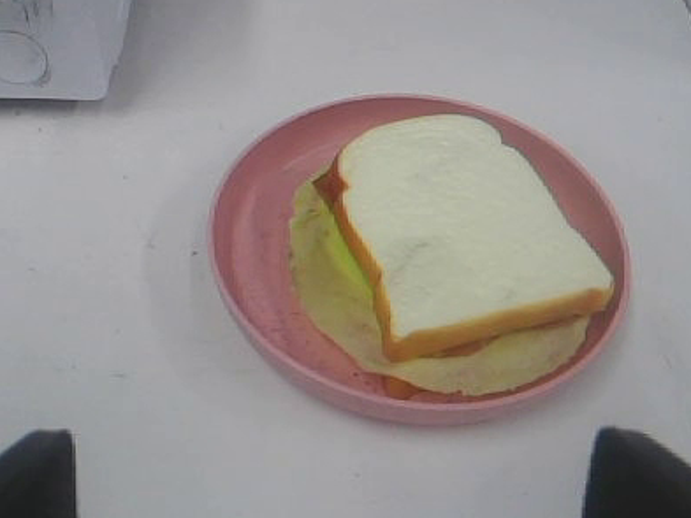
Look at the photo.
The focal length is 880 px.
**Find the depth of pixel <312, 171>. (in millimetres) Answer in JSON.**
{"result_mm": 487}

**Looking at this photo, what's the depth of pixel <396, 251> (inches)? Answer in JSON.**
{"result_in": 15.8}

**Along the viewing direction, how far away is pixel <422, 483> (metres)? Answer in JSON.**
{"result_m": 0.384}

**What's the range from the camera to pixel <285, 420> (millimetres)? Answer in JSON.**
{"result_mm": 400}

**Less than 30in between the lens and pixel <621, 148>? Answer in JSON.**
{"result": true}

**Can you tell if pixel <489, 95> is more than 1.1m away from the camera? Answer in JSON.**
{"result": false}

